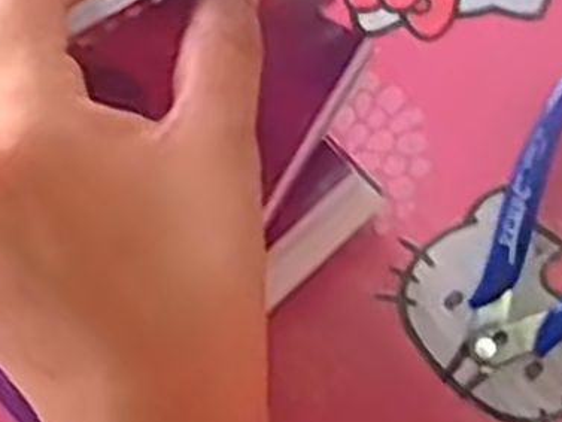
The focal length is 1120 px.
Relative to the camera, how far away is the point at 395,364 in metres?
0.411

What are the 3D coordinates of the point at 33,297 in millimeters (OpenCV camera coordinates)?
(-49, 17, 229)

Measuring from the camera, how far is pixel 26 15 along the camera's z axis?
0.752 feet

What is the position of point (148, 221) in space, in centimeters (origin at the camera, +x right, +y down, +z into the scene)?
(-2.6, 0.2, 23.0)

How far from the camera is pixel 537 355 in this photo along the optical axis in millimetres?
403

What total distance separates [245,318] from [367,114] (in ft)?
0.652

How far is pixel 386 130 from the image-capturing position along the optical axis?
42.9 cm

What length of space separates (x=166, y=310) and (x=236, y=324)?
0.018 metres

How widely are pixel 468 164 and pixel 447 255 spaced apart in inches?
1.41

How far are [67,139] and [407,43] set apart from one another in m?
0.237

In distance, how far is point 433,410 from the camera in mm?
406

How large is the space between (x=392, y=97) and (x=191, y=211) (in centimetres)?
20.7

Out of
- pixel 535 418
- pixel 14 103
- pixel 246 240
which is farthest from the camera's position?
pixel 535 418

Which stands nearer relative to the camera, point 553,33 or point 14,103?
point 14,103

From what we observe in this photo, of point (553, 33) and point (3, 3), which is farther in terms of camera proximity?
point (553, 33)

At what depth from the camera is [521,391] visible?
1.321 feet

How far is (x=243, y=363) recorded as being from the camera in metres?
0.247

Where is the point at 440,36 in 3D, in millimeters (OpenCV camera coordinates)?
(62, -68, 434)

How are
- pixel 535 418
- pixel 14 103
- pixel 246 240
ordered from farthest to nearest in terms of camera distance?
pixel 535 418 → pixel 246 240 → pixel 14 103

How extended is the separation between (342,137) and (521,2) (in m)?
0.089

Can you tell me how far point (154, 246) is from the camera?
231mm

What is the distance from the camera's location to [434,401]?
406 millimetres

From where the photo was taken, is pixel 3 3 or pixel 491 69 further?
pixel 491 69
